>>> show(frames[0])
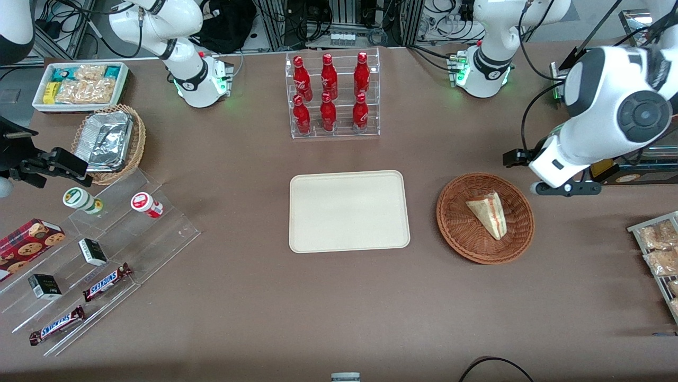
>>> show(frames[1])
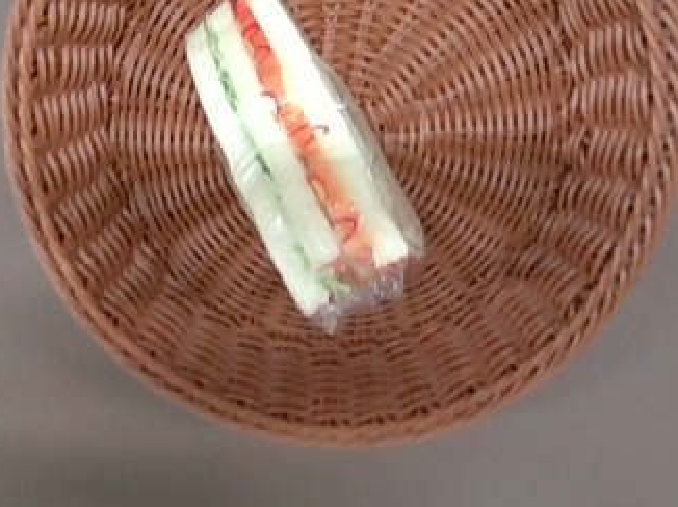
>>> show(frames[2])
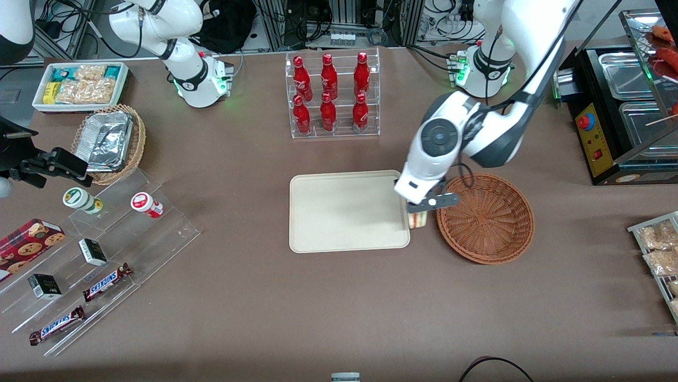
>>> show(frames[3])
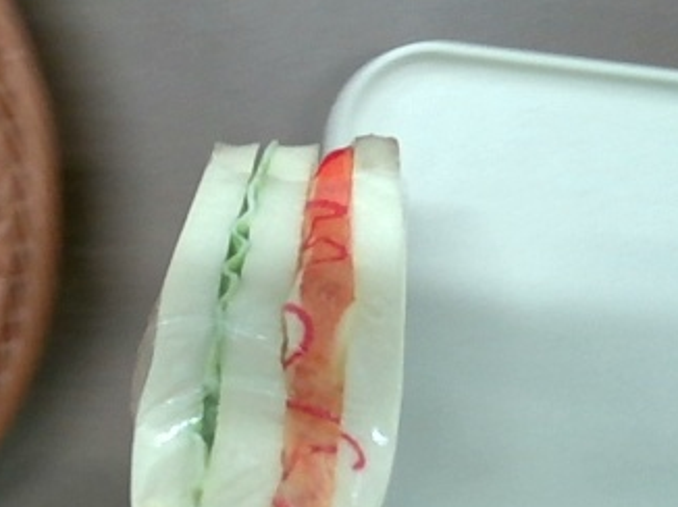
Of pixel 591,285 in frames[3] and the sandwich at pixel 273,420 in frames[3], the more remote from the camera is pixel 591,285 in frames[3].
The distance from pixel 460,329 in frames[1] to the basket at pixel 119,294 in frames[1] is 173 millimetres.
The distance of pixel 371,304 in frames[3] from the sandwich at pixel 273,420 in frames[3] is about 30 millimetres.
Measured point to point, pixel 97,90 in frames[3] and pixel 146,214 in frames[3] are 48 millimetres apart.
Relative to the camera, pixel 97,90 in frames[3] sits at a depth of 300 millimetres.
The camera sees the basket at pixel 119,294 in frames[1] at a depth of 390 millimetres.
